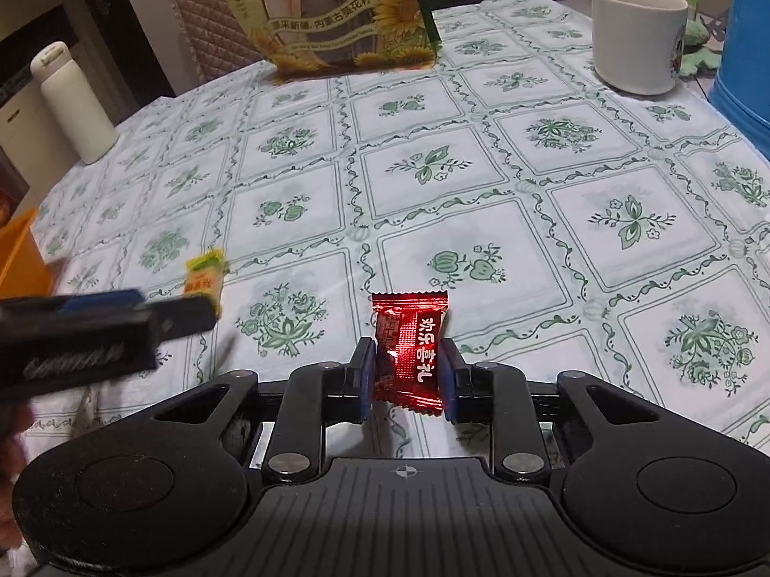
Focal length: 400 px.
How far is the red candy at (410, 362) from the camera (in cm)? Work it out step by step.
Physical size ≈ 4.5 cm
Edges: (410, 293), (410, 410)
Size in the image = 410 − 293 = 117 px
Depth = focal length × physical size ÷ size in the image = 400 × 4.5 ÷ 117 = 15.4 cm
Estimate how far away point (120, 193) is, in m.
0.335
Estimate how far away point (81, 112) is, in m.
0.377
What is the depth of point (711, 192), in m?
0.194
